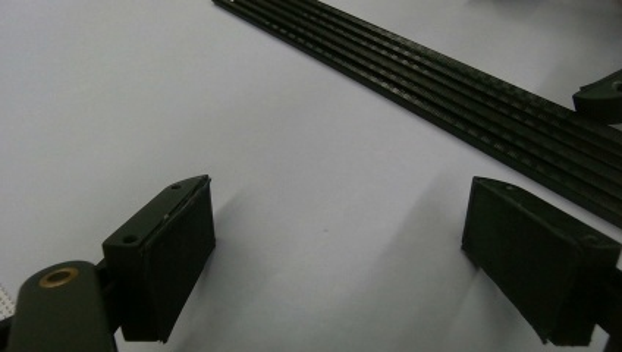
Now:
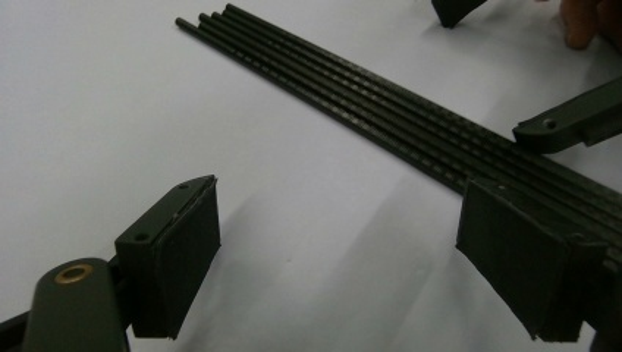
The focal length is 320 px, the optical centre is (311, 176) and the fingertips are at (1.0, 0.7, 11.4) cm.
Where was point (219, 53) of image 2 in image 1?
[254, 27]
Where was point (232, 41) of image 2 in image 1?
[267, 14]
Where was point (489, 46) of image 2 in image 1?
[542, 12]
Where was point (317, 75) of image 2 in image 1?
[355, 45]
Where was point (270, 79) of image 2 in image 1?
[306, 51]
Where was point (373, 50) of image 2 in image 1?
[413, 20]
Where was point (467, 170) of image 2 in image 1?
[518, 141]
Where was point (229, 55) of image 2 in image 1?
[264, 28]
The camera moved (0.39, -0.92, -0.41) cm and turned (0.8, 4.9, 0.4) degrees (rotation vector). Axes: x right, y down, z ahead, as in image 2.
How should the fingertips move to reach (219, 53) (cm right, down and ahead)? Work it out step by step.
In image 1: (254, 27)
Lens distortion: small
Without the rotation = (254, 27) rotated by (-0.8, -4.9, -0.4) degrees = (225, 30)
Disparity in y = 30 - 53 = -23 px
Pixels from centre = 30 - 176 = -146 px
Depth = (focal length · move down - pixels from centre · move ahead) / disparity = (320 · (-0.92) - (-146) · (-0.41)) / (-23) = (-294.4 - 59.86) / (-23) = -354.26 / (-23) = 15.4 cm
Right of the camera = (x - centre x) · depth / focal length = (219 - 311) · 15.4 / 320 = -4.4 cm
Down from the camera = (y - centre y) · depth / focal length = (53 - 176) · 15.4 / 320 = -5.9 cm
Offset = (right, down, depth) - fingertips = (-4.4, -5.9, 15.4) - (1.0, 0.7, 11.4) = (-5.4, -6.6, 4.0) cm
Is that point where the fingertips would close? no
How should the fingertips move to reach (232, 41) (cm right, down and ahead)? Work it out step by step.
In image 1: (267, 14)
Lens distortion: small
Without the rotation = (267, 14) rotated by (-0.8, -4.9, -0.4) degrees = (238, 17)
Disparity in y = 17 - 41 = -24 px
Pixels from centre = 17 - 176 = -159 px
Depth = (focal length · move down - pixels from centre · move ahead) / disparity = (320 · (-0.92) - (-159) · (-0.41)) / (-24) = (-294.4 - 65.19) / (-24) = -359.59 / (-24) = 15.0 cm
Right of the camera = (x - centre x) · depth / focal length = (232 - 311) · 15.0 / 320 = -3.7 cm
Down from the camera = (y - centre y) · depth / focal length = (41 - 176) · 15.0 / 320 = -6.3 cm
Offset = (right, down, depth) - fingertips = (-3.7, -6.3, 15.0) - (1.0, 0.7, 11.4) = (-4.7, -7.0, 3.6) cm
Is that point where the fingertips would close? no
